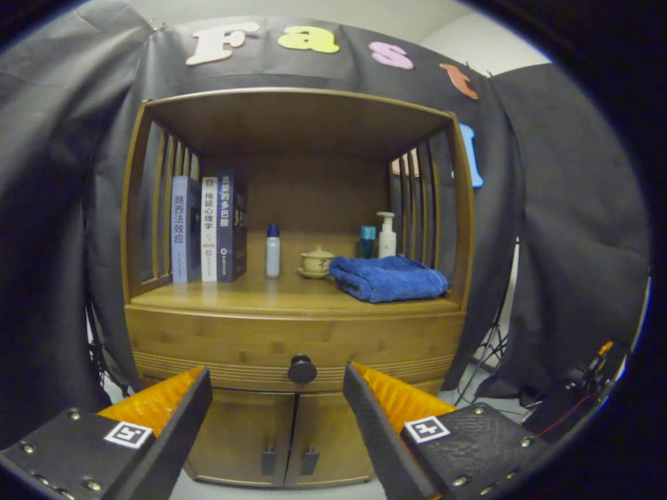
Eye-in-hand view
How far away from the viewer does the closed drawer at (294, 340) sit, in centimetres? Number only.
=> 32.9
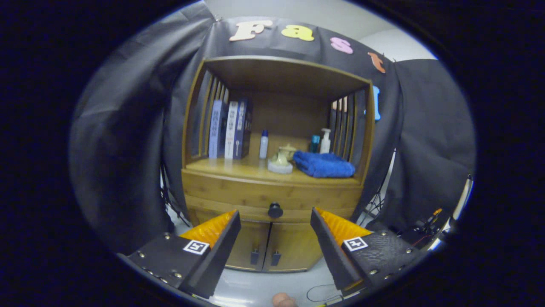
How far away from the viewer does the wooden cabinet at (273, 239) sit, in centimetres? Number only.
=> 38.4
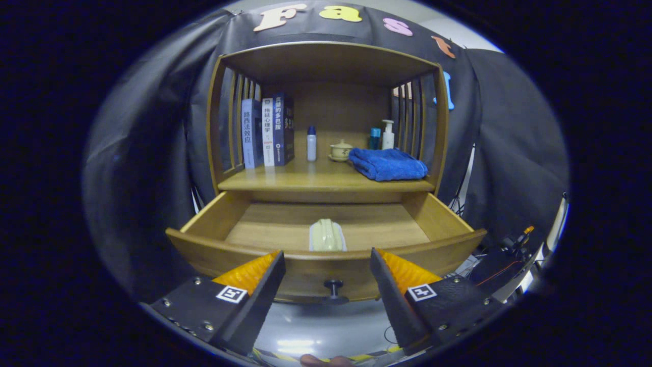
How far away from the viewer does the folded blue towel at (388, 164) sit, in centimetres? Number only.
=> 37.9
